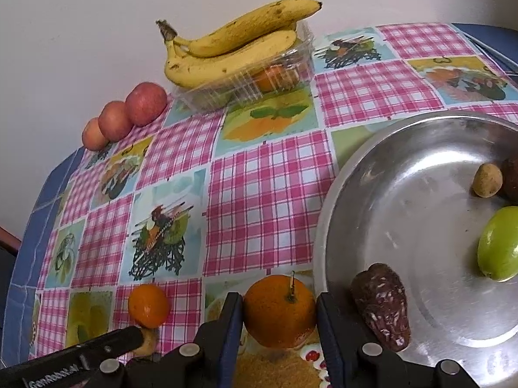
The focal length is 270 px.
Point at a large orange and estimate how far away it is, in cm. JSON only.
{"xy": [279, 310], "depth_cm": 10.8}
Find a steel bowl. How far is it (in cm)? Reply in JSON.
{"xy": [429, 142], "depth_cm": 17.9}
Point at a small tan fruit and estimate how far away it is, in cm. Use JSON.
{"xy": [487, 180], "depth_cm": 14.7}
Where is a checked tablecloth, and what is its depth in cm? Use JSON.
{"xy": [270, 203], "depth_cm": 22.8}
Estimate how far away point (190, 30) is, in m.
0.336
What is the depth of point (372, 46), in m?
0.292
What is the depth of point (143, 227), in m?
0.279
